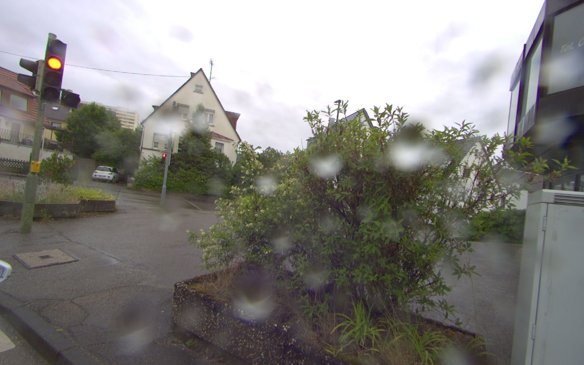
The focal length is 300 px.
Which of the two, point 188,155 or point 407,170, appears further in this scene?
point 188,155

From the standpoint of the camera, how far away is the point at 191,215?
10.7 m

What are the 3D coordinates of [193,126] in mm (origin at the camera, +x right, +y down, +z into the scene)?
(-8289, -5160, 24935)

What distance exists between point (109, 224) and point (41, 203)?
1.45 m

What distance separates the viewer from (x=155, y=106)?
2979cm

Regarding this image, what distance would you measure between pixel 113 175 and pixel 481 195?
32.0 m

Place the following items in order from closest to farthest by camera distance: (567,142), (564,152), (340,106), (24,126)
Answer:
(340,106)
(567,142)
(564,152)
(24,126)

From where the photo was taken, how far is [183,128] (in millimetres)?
26969

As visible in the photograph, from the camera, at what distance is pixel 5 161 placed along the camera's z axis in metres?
21.0

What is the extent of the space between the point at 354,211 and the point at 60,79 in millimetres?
5928

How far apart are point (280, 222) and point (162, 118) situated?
26.6m

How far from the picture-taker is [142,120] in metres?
31.6

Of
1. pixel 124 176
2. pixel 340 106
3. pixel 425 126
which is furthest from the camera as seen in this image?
pixel 124 176

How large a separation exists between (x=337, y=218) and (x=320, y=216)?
0.59 feet

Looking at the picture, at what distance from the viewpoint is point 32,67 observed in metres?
5.42

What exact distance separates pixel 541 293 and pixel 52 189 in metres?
10.2

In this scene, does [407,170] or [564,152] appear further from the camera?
[564,152]

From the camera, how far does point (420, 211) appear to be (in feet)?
6.41

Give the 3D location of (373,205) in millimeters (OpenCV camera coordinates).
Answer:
(563, 101, 2105)

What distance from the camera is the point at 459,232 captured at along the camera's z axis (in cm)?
219

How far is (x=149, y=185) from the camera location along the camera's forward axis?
2346 centimetres

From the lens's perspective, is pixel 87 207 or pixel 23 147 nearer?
pixel 87 207

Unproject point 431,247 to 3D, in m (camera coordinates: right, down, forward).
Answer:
(1.09, 0.43, 2.36)
